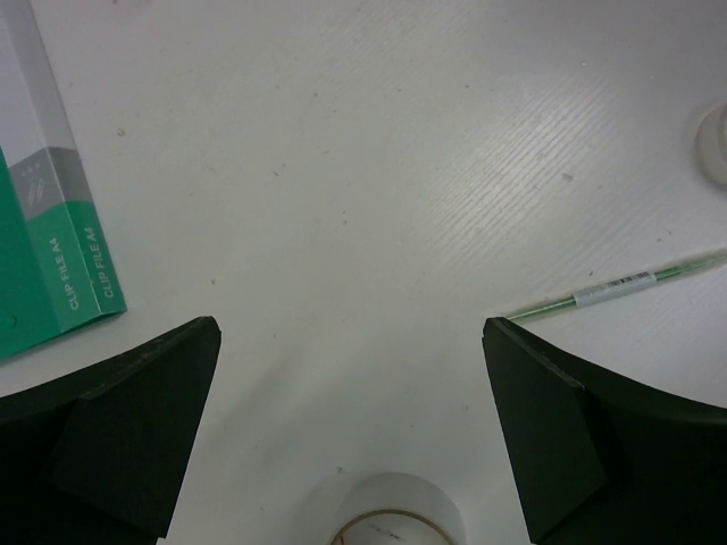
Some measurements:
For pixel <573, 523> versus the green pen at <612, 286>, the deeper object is the green pen at <612, 286>.
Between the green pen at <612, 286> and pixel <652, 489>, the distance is 23.0 centimetres.
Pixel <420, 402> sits 28.4 centimetres from the camera.
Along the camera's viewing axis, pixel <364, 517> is 24.4 centimetres out.
